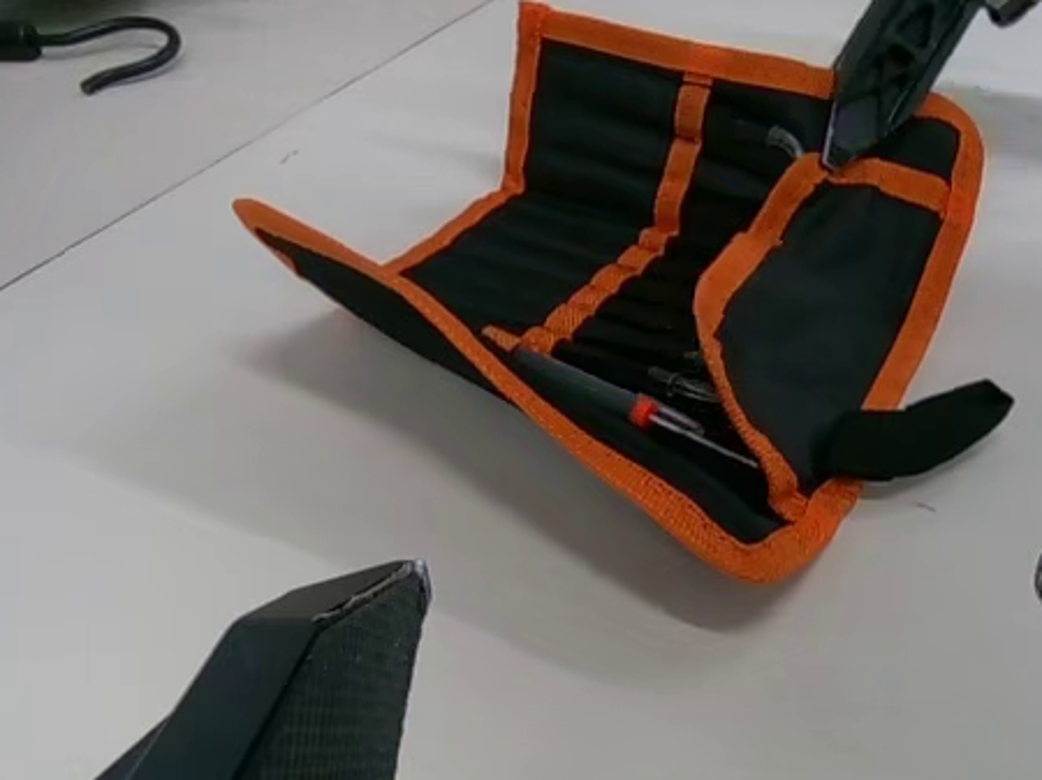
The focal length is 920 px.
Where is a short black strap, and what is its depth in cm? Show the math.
Pixel: (876, 443)
Opposite edges: (910, 405), (926, 470)
Size in pixels = √((926 - 910)² + (470 - 405)²) = 67 px
Actual size ≈ 1.7 cm
Depth = focal length × actual size / size in pixels = 920 × 1.7 / 67 = 23.3 cm
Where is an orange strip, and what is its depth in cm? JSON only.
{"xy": [644, 251], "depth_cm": 30.3}
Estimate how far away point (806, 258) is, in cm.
27.8
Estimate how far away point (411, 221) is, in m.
0.323
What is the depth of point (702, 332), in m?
0.249
